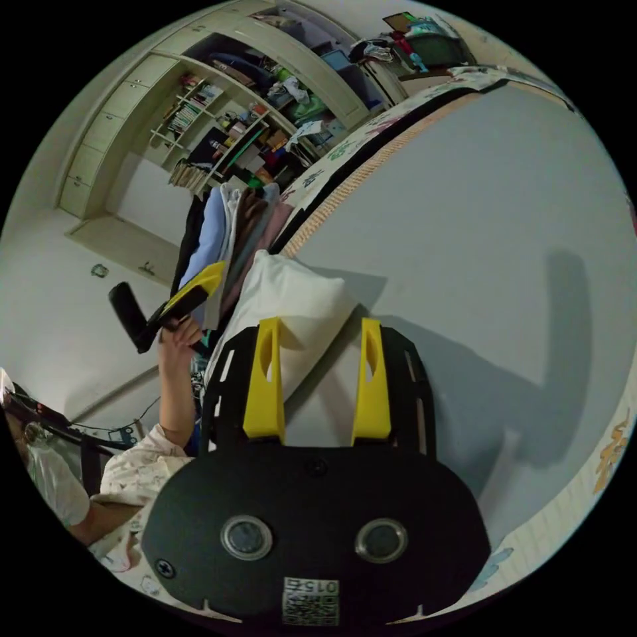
How much distance separates the camera from pixel [235, 241]?
=> Looking through the camera, pixel [235, 241] is about 1.7 feet away.
Distance of pixel [386, 453] relative to pixel [251, 221]?
=> The straight-line distance between pixel [251, 221] and pixel [386, 453] is 2.1 feet.
In this image, is pixel [161, 294] over 4 feet away from the camera?
=> Yes
How far is pixel [168, 206] from pixel [235, 241]?
=> Pixel [168, 206] and pixel [235, 241] are 12.9 feet apart.
I'm wondering how far pixel [164, 279] is from pixel [251, 167].
=> The distance separating pixel [251, 167] and pixel [164, 279] is roughly 8.0 feet.
How much farther into the scene does pixel [168, 206] lie than pixel [386, 453]?
=> The additional distance from the camera to pixel [168, 206], beyond pixel [386, 453], is 8.3 feet.
Of the two, pixel [251, 221] and pixel [164, 279], which is closest to the camera?
=> The nearer to the camera, of pixel [251, 221] and pixel [164, 279], is pixel [251, 221].
the depth at pixel [251, 167]?
=> In this image, the depth of pixel [251, 167] is roughly 8.1 feet.
